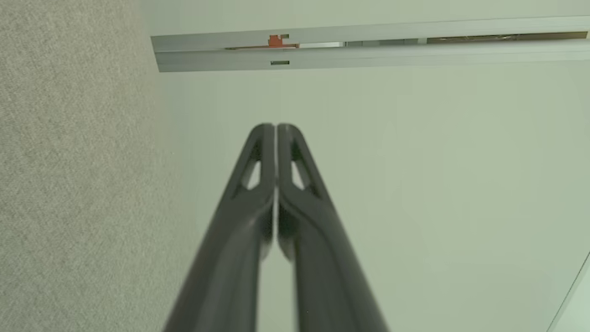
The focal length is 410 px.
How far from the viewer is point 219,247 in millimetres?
70

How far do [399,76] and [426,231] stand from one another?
0.434 m

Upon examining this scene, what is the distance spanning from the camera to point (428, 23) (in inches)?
27.34

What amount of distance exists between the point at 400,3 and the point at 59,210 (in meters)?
0.617

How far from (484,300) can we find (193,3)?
1.090 m

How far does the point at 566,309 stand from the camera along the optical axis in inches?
46.59

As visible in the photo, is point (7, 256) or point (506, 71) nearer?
point (7, 256)

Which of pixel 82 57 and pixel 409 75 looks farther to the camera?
pixel 409 75

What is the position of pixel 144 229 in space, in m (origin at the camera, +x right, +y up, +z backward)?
(-0.136, -0.057, -0.368)

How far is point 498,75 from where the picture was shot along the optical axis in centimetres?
75.9

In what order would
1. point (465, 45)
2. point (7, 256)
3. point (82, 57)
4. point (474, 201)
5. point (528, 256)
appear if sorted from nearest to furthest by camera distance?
point (7, 256), point (82, 57), point (465, 45), point (474, 201), point (528, 256)

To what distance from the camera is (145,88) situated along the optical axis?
371 mm

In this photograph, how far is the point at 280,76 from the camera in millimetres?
764

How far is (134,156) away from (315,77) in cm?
48.6

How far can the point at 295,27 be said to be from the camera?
700 mm

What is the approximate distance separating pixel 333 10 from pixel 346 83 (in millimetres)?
147

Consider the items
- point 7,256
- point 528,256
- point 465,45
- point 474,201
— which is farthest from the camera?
point 528,256

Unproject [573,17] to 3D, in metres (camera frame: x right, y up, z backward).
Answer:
(0.467, 0.250, -0.680)

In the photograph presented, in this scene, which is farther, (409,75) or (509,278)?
(509,278)

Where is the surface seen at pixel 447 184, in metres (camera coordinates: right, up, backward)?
(0.335, -0.038, -0.933)

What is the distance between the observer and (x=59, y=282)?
0.785 feet

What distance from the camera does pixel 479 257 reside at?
1088mm

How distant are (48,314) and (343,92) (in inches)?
25.37
